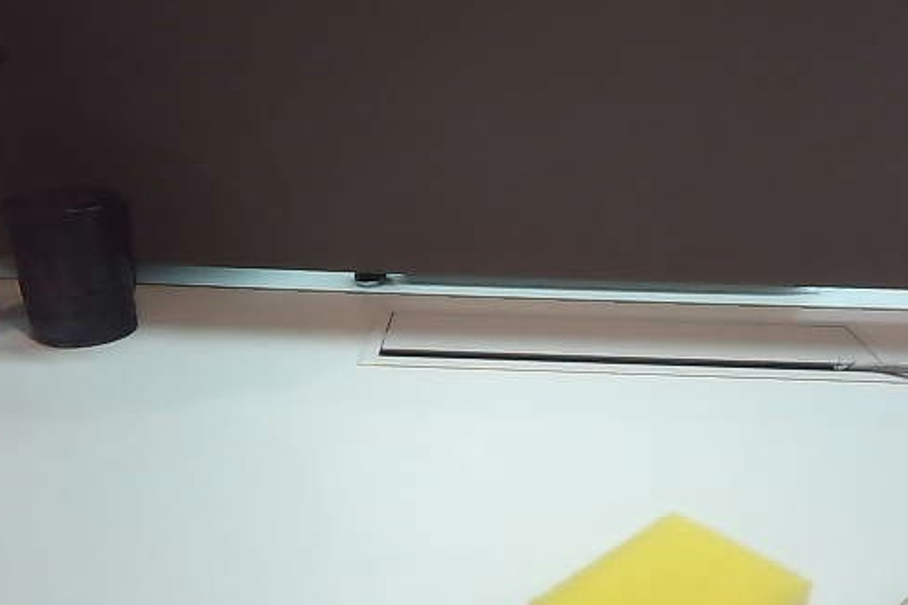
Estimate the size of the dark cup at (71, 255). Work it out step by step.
Physical span: about 11.1 cm
Edges: (62, 190), (85, 347)
Apparent span = sqrt((85 - 62)^2 + (347 - 190)^2) = 159 px
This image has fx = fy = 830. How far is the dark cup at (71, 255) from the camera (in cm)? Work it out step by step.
Distance = focal length * physical span / apparent span = 830 * 11.1 / 159 = 57.9 cm
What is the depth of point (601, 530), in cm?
42.0
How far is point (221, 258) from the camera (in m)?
0.71
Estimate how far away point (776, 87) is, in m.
0.64
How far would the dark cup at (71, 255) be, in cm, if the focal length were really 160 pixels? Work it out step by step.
Distance = focal length * physical span / apparent span = 160 * 11.1 / 159 = 11.2 cm
